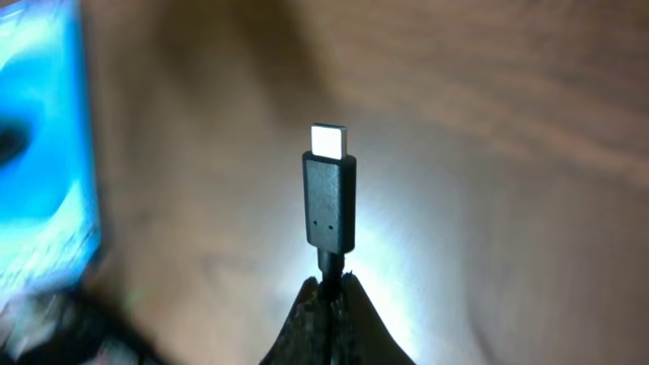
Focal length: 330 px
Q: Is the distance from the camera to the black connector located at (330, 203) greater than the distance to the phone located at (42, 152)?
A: No
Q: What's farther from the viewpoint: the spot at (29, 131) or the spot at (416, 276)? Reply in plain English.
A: The spot at (416, 276) is the farther one.
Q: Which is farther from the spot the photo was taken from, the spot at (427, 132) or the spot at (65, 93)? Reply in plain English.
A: The spot at (427, 132), it's more distant.
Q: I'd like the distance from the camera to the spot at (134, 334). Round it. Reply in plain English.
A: Roughly 44 centimeters from the viewpoint.
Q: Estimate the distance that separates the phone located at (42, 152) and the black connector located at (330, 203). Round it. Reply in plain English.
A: Looks like 20 centimeters.
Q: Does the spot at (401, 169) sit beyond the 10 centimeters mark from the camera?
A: Yes
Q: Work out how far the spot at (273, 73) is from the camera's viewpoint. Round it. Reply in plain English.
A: 29 centimeters, roughly.
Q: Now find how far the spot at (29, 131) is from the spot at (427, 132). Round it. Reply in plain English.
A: I get 25 centimeters.
